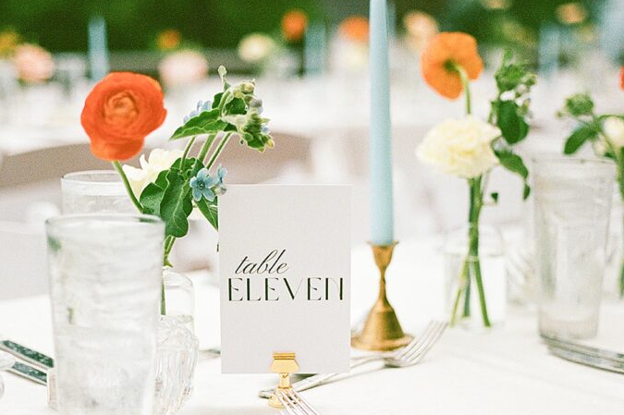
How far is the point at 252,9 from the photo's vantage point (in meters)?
14.5

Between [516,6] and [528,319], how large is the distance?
1593cm

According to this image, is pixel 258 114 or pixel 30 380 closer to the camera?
pixel 258 114

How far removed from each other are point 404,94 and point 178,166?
165 inches

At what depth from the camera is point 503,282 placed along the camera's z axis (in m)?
1.12

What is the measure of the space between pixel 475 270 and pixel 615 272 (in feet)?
0.93

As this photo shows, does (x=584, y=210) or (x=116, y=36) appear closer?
(x=584, y=210)

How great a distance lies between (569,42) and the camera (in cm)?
699

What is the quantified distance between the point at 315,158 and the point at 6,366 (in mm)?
2572

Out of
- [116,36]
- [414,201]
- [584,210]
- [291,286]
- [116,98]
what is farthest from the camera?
[116,36]

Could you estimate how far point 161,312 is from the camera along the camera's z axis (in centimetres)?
79

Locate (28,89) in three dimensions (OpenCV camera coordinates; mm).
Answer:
(-1293, -538, 4323)

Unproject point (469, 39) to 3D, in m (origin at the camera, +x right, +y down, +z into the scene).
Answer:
(0.18, -0.19, 1.09)

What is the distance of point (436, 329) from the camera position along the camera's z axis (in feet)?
3.41

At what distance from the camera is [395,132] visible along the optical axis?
145 inches

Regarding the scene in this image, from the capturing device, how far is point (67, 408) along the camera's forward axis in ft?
2.08

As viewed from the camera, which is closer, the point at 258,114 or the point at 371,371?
the point at 258,114

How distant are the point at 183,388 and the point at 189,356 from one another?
3 centimetres

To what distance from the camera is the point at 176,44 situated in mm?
4811

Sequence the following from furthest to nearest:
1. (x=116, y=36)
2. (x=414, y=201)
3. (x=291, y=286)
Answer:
(x=116, y=36) → (x=414, y=201) → (x=291, y=286)

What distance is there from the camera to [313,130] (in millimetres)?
3873

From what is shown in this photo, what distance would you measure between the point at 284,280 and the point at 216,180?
0.12 meters

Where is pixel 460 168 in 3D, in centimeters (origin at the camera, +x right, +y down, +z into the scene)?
(17, -4, 106)
